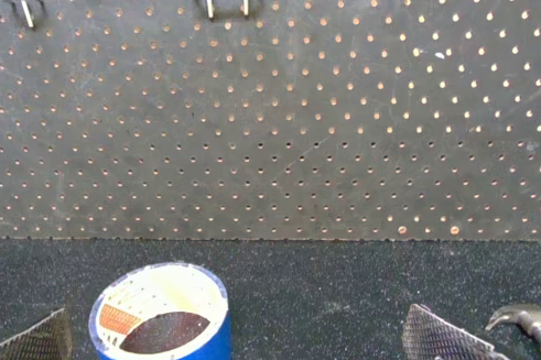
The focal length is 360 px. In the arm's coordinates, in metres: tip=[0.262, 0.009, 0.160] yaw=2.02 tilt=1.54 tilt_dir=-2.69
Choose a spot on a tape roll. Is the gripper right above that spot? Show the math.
Tape roll: at (161, 329)
Where the gripper would land: below the image
Gap right in the image ~ -0.068 m
Gap up in the image ~ 0.123 m
Image right, in the arm's axes = (cos(yaw), sin(yaw)) = (cos(2.02), sin(2.02)) = (-0.434, 0.901)
Image up, in the arm's axes = (-sin(yaw), cos(yaw)) = (-0.901, -0.434)
Move = gap right * image right + gap up * image up = -0.068 * (-0.434, 0.901) + 0.123 * (-0.901, -0.434) = (-0.081, -0.115) m
New position = tip + move = (0.262, 0.009) + (-0.081, -0.115) = (0.181, -0.106) m
Length of the move = sqrt((-0.081)**2 + (-0.115)**2) = 0.141 m
Lined up (within 0.02 m)? 0.141 >= 0.02, so no
